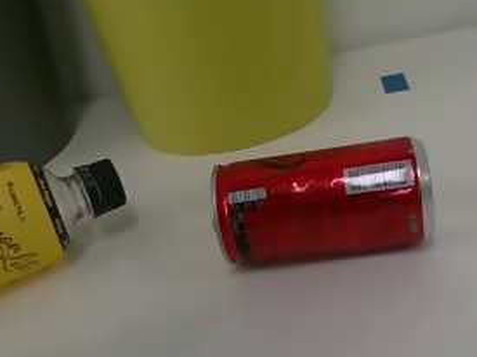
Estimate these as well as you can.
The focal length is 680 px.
What's the end-to-end length of the red can located at (385, 194) (meters)? Tell me briefly. Somewhere around 0.104 m.
The red can located at (385, 194) — how wide is it in reality (meters)? Tell me briefly. About 0.052 m.
Tell me how far into the scene the red can located at (385, 194) sits, measured from the camera. I need it in meters. Tell me briefly. Roughly 0.320 m from the viewpoint.
